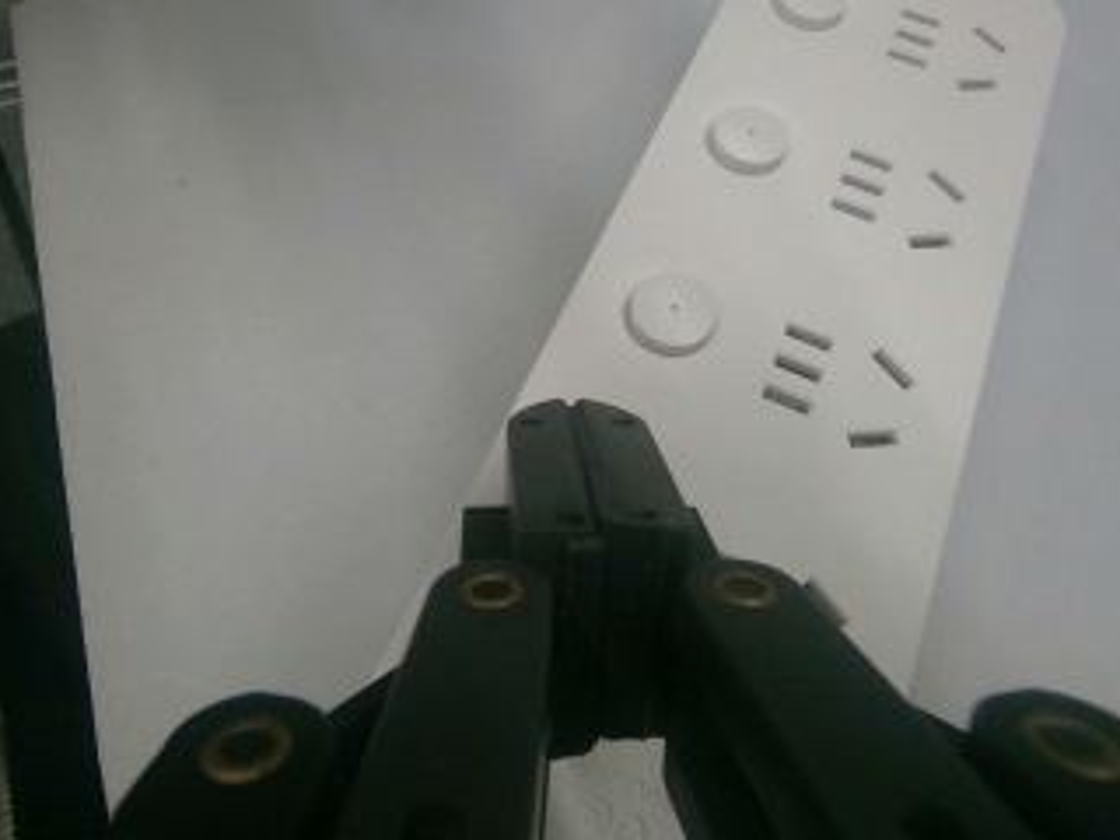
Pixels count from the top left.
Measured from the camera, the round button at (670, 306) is 12.7 centimeters away.
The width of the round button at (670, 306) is 1.5 centimeters.
